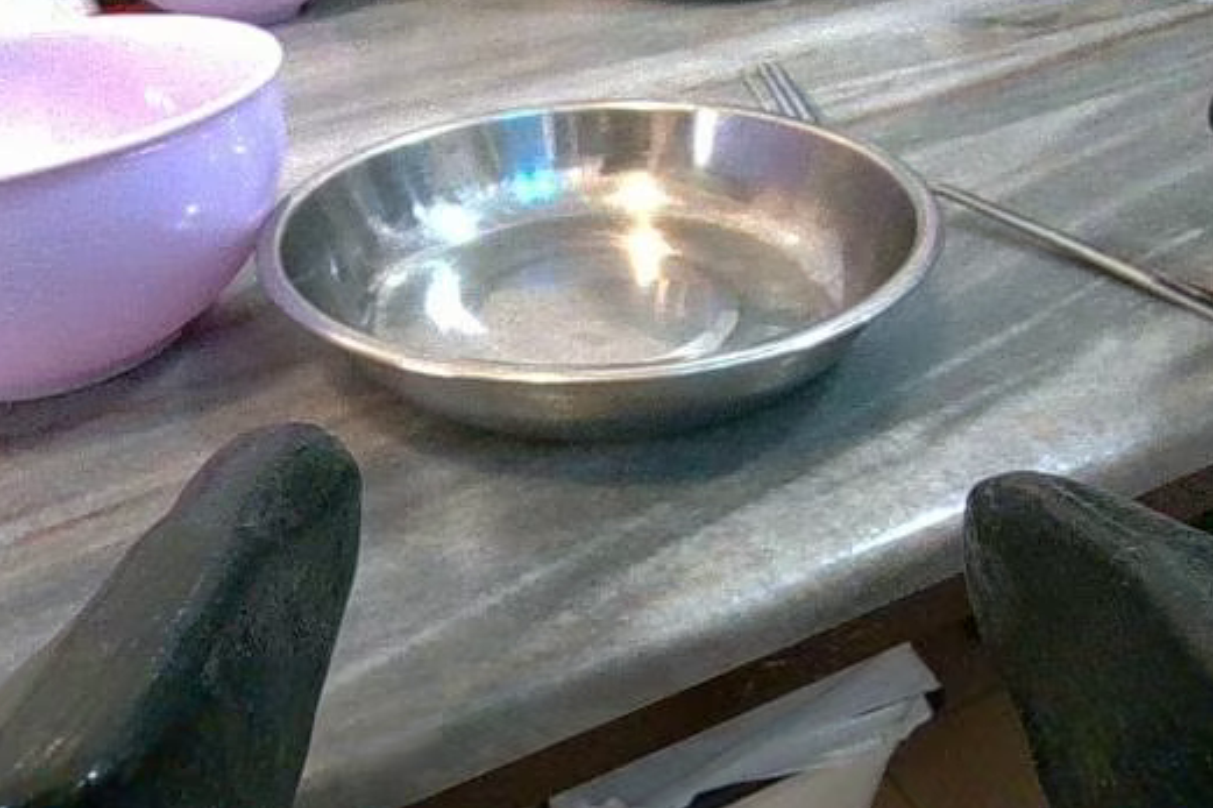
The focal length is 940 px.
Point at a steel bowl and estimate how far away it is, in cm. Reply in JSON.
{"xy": [606, 247], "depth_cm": 25.7}
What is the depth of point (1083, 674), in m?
0.079
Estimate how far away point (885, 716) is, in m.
0.691
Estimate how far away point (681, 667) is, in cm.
16.1
